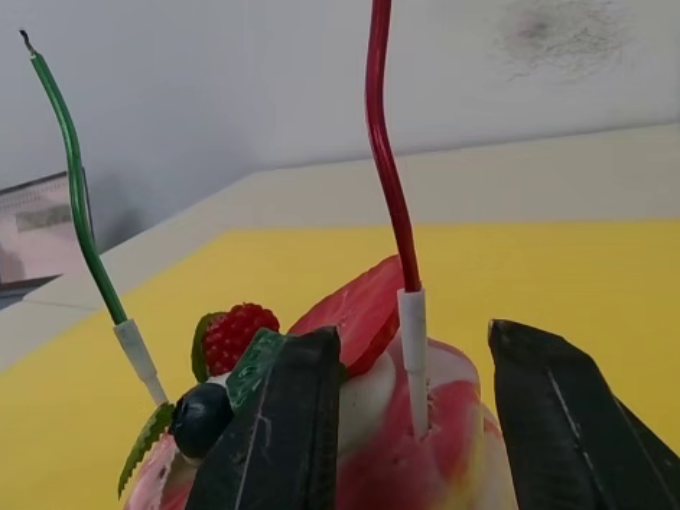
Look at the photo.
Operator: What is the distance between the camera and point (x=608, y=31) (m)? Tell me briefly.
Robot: The depth is 0.508 m.
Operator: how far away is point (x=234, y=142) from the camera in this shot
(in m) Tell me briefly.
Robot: Roughly 0.865 m.
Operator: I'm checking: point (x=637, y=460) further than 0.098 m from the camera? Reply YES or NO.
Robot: NO
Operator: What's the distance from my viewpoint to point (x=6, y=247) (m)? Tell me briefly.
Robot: That's 1.190 m.
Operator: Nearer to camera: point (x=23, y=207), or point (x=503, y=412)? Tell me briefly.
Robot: Pretty sure it's point (x=503, y=412).
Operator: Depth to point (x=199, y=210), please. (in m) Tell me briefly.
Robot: Around 0.742 m.
